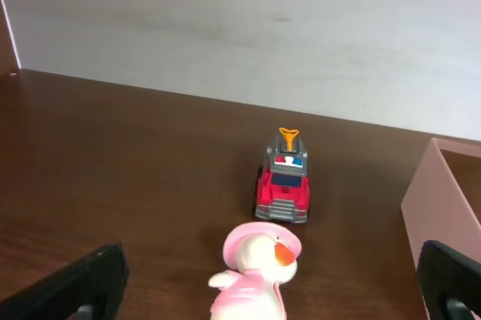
L/R of the pink-hatted duck toy seen at 255,272 w.r.t. gripper ... Left.
forward reach from fingertips to the truck seen at 283,179 ... 20.3 cm.
remaining gripper advance to the pink-hatted duck toy seen at 255,272 ... 9.6 cm.
the truck seen at 283,179 left-right offset from the gripper axis ... 1.0 cm to the right.
Image vertical correction to aim the gripper at the pink-hatted duck toy seen at 255,272 ... Down.
